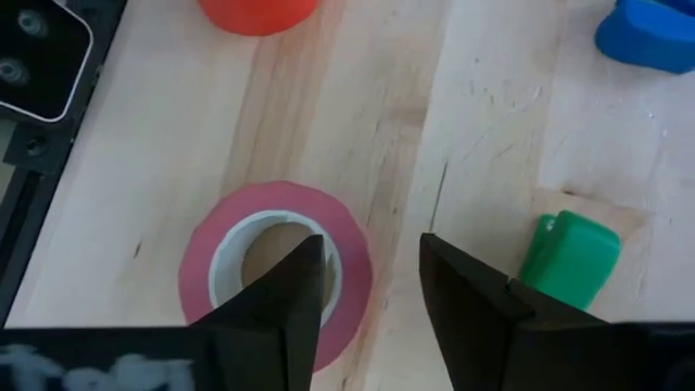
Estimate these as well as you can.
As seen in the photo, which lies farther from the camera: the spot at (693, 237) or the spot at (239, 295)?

The spot at (693, 237).

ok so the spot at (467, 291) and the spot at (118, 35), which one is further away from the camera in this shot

The spot at (118, 35).

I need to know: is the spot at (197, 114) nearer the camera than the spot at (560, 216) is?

No.

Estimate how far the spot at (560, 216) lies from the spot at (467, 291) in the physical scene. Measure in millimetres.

60 millimetres.

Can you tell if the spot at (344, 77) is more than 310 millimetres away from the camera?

No.

